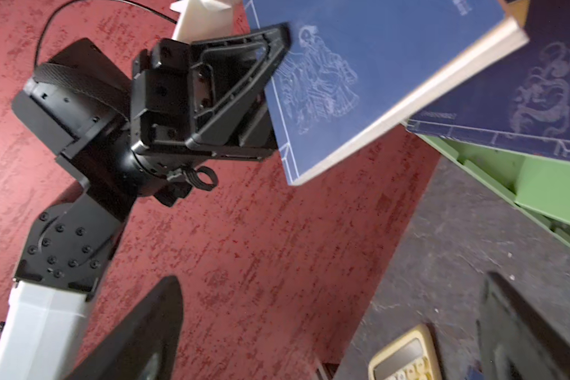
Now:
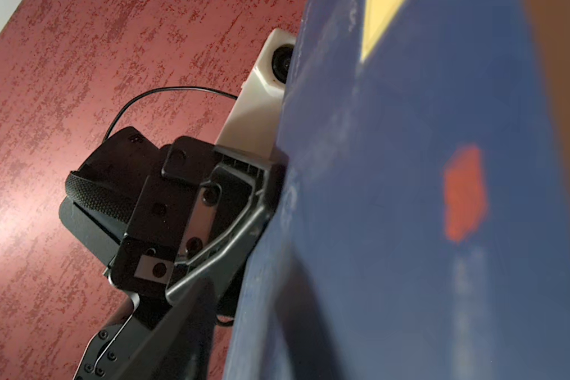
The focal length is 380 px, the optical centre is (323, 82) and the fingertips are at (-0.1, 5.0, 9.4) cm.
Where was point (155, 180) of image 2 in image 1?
[150, 72]
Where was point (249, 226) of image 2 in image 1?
[272, 61]
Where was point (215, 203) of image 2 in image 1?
[209, 76]
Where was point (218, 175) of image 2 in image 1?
[207, 57]
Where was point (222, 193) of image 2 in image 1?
[212, 69]
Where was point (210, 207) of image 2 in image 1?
[203, 80]
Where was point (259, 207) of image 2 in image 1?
[279, 47]
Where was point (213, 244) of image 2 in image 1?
[233, 89]
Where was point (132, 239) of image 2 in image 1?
[151, 112]
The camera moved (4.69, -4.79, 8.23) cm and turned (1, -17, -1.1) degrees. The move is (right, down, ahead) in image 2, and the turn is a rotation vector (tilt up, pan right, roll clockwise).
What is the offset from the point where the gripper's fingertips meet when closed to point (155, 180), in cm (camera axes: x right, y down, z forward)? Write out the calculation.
Match in image 1: (150, 72)
Lens distortion: small
With the camera's turn undone = (150, 72) rotated by (-1, 17, 1.1) degrees = (273, 77)
Shift in x = 273 − 155 = 118 px
Pixels from centre = 273 − 323 = -50 px
Depth = (focal length × move right − pixels from centre × move ahead) / shift = (380 × 4.69 − (-50) × 8.23) / 118 = (1782.2 − (-411.5)) / 118 = 2193.7 / 118 = 18.6 cm
Right of the camera ≈ -8.2 cm
Down from the camera ≈ 4.5 cm
From the fingertips = (right, down, depth) − fingertips = (-8.2, 4.5, 18.6) − (-0.1, 5.0, 9.4) = (-8.1, -0.5, 9.2) cm
Would closing now pinch that exact spot? no
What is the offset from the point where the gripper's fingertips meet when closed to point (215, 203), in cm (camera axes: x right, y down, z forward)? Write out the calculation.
Match in image 1: (209, 76)
Lens distortion: small, but non-square pixels can throw off triangulation
Depth by eye ≈ 17.4 cm
Right of the camera ≈ -5.0 cm
Down from the camera ≈ 5.2 cm
From the fingertips = (right, down, depth) − fingertips = (-5.0, 5.2, 17.4) − (-0.1, 5.0, 9.4) = (-4.9, 0.2, 8.0) cm
Would closing now pinch that exact spot? no
